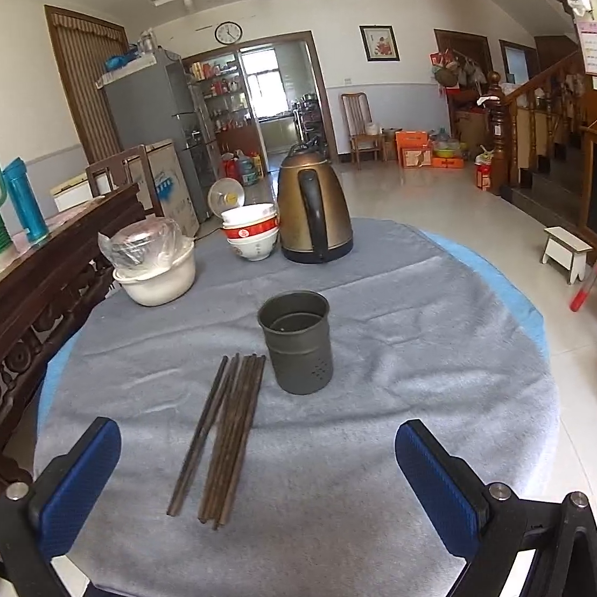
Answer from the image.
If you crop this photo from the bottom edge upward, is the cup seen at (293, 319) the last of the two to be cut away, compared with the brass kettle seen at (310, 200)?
No

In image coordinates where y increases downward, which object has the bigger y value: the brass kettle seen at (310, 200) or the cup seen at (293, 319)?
The cup

